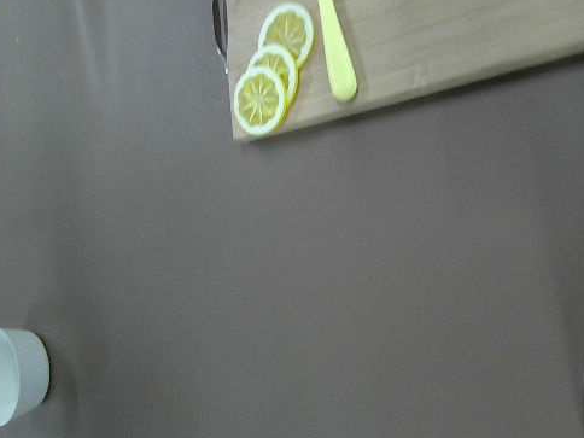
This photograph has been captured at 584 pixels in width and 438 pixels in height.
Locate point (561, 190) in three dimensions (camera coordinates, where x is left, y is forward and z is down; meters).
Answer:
(-0.173, 0.351, -0.019)

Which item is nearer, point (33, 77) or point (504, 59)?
point (504, 59)

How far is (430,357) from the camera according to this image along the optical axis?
1.329 feet

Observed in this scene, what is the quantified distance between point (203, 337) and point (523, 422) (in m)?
0.30

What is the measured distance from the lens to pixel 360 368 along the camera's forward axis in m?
0.44

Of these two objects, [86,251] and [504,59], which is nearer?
[504,59]

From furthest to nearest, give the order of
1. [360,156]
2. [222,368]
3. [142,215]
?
[142,215], [222,368], [360,156]

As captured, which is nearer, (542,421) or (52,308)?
(542,421)

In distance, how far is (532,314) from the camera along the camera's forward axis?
1.186ft

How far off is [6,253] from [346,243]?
547 mm

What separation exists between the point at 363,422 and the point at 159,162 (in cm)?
33.0

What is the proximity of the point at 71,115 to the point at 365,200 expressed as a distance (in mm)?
427

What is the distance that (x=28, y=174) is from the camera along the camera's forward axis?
2.460ft

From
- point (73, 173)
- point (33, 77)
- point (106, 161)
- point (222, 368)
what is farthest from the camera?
point (33, 77)

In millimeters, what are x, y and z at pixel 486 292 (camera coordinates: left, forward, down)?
(-134, 380, 51)

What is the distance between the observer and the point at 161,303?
23.07 inches

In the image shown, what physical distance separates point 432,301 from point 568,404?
0.358 feet

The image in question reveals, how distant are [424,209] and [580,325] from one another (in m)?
0.13

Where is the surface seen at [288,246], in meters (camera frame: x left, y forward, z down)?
(0.002, 0.485, 0.024)

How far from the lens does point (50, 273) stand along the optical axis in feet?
2.34

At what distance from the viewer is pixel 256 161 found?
0.51 metres

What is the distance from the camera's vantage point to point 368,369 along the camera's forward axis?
1.433 feet

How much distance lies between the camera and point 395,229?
0.42m
